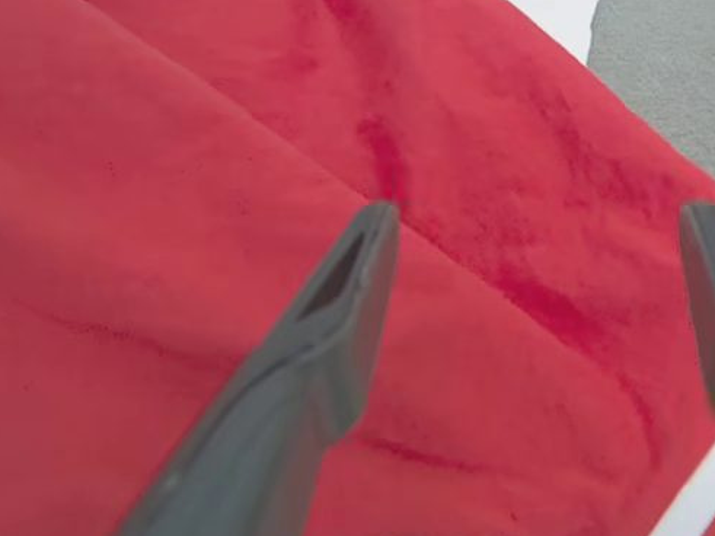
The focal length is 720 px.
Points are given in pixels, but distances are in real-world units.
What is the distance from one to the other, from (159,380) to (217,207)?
41 millimetres

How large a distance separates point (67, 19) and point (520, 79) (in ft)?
0.43

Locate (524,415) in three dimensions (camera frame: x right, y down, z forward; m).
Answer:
(0.041, 0.037, 0.180)

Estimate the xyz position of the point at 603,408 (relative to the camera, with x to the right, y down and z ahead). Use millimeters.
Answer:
(62, 37, 181)

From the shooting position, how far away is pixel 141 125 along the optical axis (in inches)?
7.25

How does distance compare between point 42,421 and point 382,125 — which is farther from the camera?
point 382,125

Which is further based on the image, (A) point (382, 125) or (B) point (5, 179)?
(A) point (382, 125)

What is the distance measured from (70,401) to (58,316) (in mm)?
18

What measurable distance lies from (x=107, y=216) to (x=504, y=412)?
0.10m

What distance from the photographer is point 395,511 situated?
17.2cm

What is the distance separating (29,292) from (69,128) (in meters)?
0.04

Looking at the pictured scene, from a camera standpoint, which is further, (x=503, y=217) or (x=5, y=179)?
(x=503, y=217)

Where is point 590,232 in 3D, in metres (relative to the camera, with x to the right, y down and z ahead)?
(0.070, -0.010, 0.212)

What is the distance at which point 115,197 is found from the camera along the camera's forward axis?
0.590ft

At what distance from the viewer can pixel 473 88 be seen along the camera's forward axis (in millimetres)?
234

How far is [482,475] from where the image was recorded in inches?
7.01

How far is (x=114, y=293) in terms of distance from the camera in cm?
17.0

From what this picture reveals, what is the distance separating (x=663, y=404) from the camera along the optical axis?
0.18 meters

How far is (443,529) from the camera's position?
173mm

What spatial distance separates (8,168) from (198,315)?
0.05 meters

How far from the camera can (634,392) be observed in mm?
188
